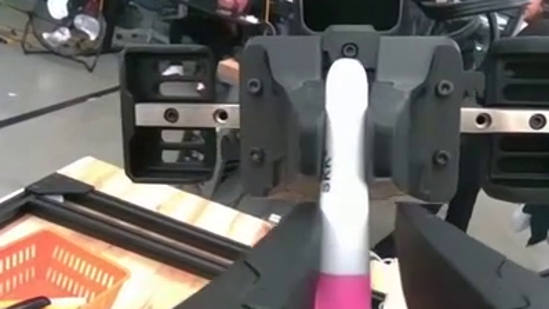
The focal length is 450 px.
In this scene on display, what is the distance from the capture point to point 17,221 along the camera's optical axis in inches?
22.67

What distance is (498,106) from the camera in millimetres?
172

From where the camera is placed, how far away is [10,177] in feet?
7.306

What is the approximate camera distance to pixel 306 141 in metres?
0.108

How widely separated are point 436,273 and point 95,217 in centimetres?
59.3

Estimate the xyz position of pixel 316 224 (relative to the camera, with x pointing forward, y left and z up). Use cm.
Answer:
(9.2, -0.9, -1.4)

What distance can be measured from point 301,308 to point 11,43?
465.1 centimetres

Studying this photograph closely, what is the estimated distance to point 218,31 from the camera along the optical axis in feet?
12.977

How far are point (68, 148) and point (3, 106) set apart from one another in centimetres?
62.0

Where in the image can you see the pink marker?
(338, 268)

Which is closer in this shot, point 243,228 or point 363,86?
point 363,86

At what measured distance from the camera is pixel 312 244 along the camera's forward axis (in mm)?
84

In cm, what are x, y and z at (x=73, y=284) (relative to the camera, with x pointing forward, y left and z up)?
(48.4, 20.5, -13.5)

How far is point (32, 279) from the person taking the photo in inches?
19.14

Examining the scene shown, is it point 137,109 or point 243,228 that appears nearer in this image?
point 137,109

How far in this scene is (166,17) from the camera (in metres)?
4.188

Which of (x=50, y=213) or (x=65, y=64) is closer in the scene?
(x=50, y=213)
